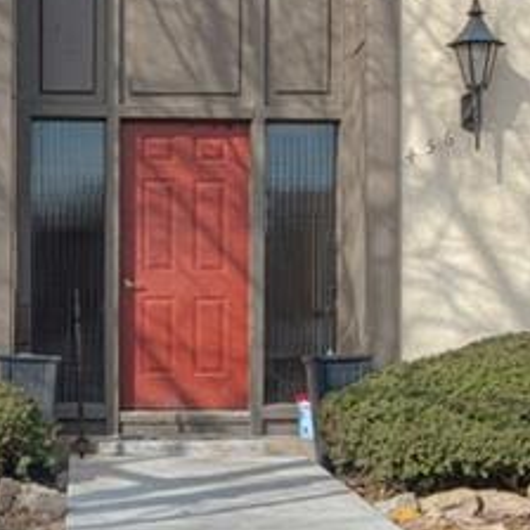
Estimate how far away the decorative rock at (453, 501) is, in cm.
1053.1
